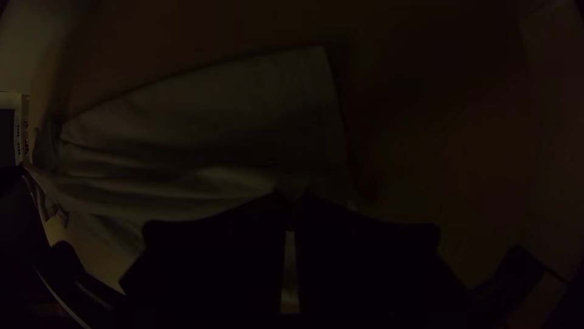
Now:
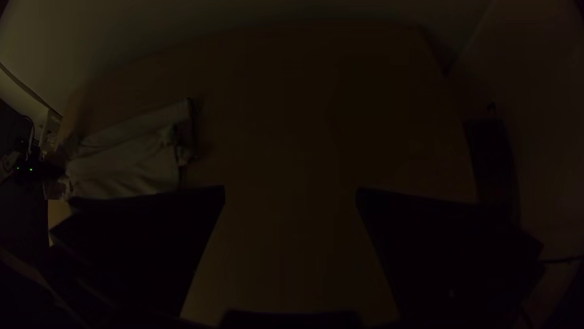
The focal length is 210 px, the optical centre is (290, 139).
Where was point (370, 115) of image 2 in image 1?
[463, 137]
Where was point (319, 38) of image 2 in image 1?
out of view
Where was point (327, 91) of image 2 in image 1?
[404, 79]
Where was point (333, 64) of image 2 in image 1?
[411, 20]
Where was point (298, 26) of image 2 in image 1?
out of view
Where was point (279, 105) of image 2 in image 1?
[308, 104]
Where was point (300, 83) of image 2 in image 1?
[351, 53]
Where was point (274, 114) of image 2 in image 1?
[298, 125]
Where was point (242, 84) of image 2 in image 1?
[225, 48]
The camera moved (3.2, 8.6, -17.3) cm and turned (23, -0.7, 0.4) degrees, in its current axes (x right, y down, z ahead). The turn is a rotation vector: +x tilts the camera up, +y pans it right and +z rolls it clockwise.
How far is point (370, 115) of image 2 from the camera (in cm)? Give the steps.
Match in image 1: (463, 137)
Lens distortion: too large to triangulate
Estimated depth ≈ 29.7 cm
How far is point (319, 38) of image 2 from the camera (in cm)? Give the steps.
Match in image 1: out of view, so can't triangulate
Estimated depth ≈ 36.3 cm
